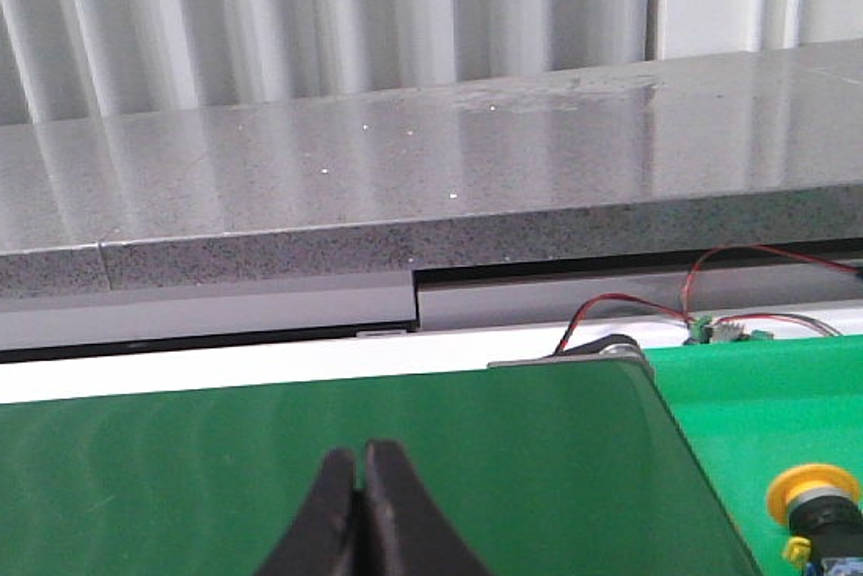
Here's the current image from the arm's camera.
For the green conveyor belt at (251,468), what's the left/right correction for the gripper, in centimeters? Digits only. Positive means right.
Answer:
-5.0
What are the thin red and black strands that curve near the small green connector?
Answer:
Electrical wires
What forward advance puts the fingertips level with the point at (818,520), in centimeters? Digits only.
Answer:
18.5
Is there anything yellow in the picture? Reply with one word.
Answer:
Yes
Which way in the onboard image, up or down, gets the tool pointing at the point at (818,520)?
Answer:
down
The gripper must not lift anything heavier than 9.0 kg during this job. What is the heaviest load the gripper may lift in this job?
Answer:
The gripper may lift at most 9.0 kg.
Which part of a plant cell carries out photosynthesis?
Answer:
The chloroplast
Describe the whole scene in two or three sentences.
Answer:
A dark green conveyor belt fills the lower part of the view, with a brighter green surface and a black and yellow part to its right. Behind it is a speckled grey stone slab in front of pale vertical folds, and some thin wires run near the back edge. The dark, blurry tips of a gripper show at the bottom.
